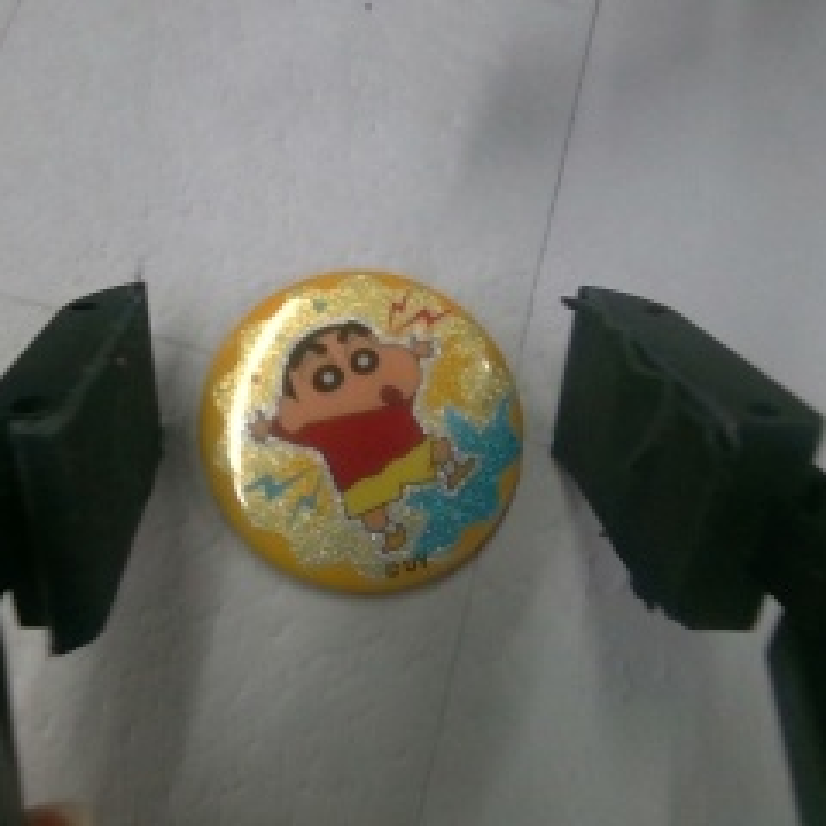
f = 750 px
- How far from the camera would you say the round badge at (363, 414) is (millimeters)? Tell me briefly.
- The range from the camera to the round badge at (363, 414) is 100 millimeters.
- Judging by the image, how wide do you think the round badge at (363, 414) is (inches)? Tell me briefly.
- The span of the round badge at (363, 414) from edge to edge is 1.7 inches.
